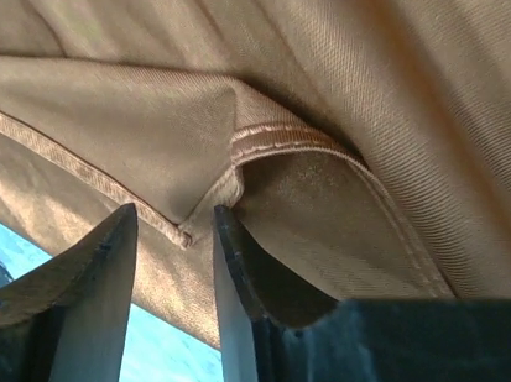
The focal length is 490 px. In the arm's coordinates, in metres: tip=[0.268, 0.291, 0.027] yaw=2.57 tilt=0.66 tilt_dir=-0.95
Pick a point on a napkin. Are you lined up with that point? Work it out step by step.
Napkin: at (94, 124)
Spot straight below the gripper: (196, 196)
Offset right in the image ≈ -0.043 m
Offset up in the image ≈ 0.012 m
Image right, in the arm's axes = (cos(yaw), sin(yaw)) = (cos(2.57), sin(2.57)) = (-0.841, 0.541)
Image up, in the arm's axes = (-sin(yaw), cos(yaw)) = (-0.541, -0.841)
Move = offset right · image right + offset up · image up = -0.043 · (-0.841, 0.541) + 0.012 · (-0.541, -0.841) = (0.030, -0.033) m
Target = tip + move = (0.268, 0.291) + (0.030, -0.033) = (0.298, 0.258) m
Distance to move = √(0.030² + (-0.033)²) = 0.045 m
Lined up (within 0.02 m)? 0.045 ≥ 0.02, so no
